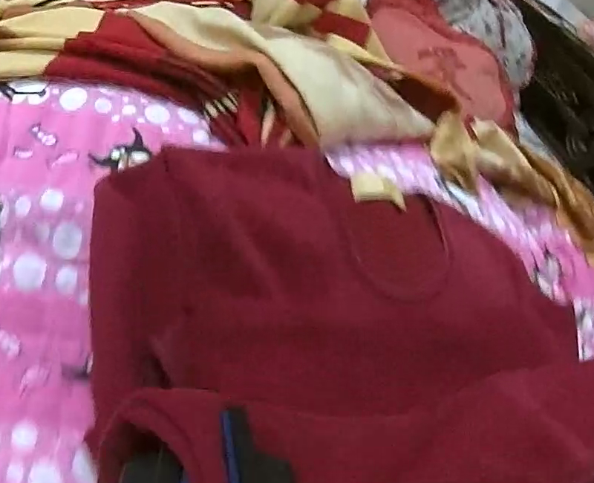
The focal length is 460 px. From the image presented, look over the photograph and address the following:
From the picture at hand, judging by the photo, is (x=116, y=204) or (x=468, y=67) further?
(x=468, y=67)

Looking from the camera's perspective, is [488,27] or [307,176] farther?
[488,27]

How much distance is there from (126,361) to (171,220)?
0.273 feet

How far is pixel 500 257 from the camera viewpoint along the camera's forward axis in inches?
14.34

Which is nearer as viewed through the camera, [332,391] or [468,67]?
[332,391]

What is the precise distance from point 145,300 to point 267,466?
12.7 cm

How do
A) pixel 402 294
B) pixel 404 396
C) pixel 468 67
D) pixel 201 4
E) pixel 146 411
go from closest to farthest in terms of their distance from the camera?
pixel 146 411, pixel 404 396, pixel 402 294, pixel 201 4, pixel 468 67

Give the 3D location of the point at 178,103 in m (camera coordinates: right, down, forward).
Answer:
(-0.085, -0.106, 0.327)

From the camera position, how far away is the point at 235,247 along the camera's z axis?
24.6cm

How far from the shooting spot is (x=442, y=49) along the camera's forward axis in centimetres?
84.3

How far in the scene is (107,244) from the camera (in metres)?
0.20

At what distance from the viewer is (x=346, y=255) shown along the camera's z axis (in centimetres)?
28.6

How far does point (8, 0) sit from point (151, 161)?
37.4 cm

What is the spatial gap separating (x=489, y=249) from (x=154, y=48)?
31.3 centimetres

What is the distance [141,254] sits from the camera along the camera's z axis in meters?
0.20

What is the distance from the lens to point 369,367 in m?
0.25

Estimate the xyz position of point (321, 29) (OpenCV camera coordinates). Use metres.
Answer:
(0.039, -0.249, 0.497)

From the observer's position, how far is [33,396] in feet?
0.63

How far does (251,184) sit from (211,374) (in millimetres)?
120

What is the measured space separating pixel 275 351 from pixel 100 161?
15.8 cm

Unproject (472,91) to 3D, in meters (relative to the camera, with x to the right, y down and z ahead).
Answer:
(0.362, -0.302, 0.835)

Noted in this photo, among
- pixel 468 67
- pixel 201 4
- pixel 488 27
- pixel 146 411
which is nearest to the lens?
pixel 146 411

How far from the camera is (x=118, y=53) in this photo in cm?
30.1
